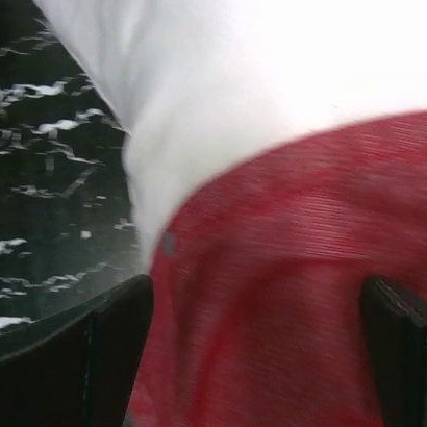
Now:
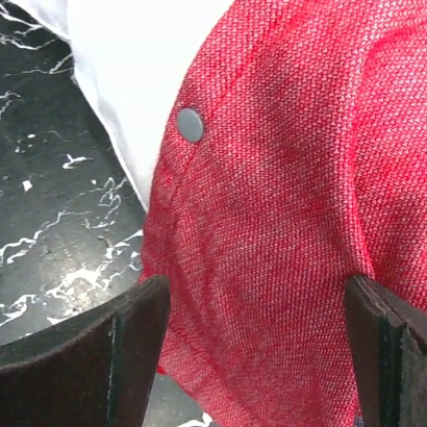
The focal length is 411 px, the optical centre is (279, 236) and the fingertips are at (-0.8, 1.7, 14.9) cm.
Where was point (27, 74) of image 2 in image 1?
[114, 149]
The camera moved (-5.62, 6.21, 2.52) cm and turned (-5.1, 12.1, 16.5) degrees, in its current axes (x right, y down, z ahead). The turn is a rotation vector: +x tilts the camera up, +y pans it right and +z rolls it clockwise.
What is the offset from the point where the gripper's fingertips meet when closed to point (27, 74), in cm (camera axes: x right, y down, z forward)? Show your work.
In image 1: (114, 149)
Lens distortion: small
Corrected for the turn = (114, 149) rotated by (5.1, -12.1, -16.5) degrees = (-29, 169)
Shift in y = 169 - 74 = 95 px
Pixels from centre = 169 - 236 = -67 px
Depth = (focal length · move down - pixels from centre · move ahead) / shift = (411 · 6.21 - (-67) · 2.52) / 95 = (2552.31 - (-168.84)) / 95 = 2721.15 / 95 = 28.6 cm
Right of the camera ≈ -17.8 cm
Down from the camera ≈ -11.4 cm
Offset = (right, down, depth) - fingertips = (-17.8, -11.4, 28.6) - (-0.8, 1.7, 14.9) = (-17.0, -13.1, 13.7) cm
Is that point where the fingertips would close? no
